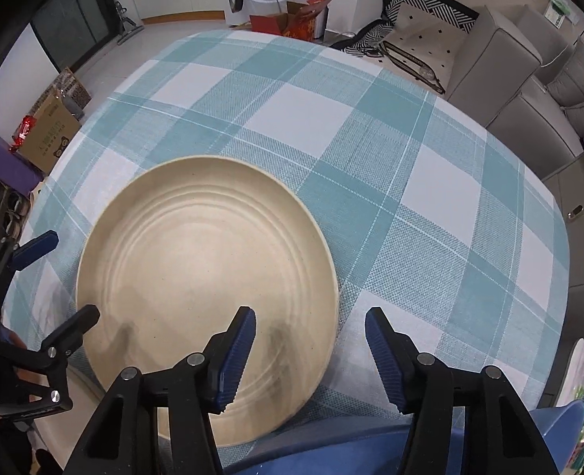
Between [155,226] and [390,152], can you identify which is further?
[390,152]

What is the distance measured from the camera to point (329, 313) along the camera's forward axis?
0.130m

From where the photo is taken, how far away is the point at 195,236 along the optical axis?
0.169 metres

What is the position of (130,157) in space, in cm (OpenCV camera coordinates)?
(-16.3, -8.2, 19.4)

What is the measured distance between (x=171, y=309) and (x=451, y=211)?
0.778ft

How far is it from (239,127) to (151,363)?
20.7 cm

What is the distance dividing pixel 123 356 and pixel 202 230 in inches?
4.76

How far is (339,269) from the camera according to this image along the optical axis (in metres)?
0.162

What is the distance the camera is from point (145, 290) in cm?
15.7

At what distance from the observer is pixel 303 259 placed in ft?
0.495

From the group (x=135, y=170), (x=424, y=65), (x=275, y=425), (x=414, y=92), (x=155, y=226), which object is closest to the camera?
(x=275, y=425)

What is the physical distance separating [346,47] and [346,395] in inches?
50.68

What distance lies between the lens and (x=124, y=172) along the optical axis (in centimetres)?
18.9

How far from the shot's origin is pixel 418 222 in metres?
0.172

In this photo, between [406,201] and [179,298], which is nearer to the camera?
[179,298]

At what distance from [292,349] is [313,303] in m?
0.031

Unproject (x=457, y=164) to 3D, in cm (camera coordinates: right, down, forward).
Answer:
(15.9, -7.5, 18.9)

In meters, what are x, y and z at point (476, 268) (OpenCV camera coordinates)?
(0.156, 0.024, 0.160)

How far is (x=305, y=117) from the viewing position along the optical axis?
0.201 m

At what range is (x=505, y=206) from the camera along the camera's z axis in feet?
0.582

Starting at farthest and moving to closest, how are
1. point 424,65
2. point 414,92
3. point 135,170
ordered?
point 424,65, point 414,92, point 135,170

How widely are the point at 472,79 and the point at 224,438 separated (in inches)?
40.16

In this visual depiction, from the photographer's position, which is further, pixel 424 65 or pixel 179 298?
pixel 424 65
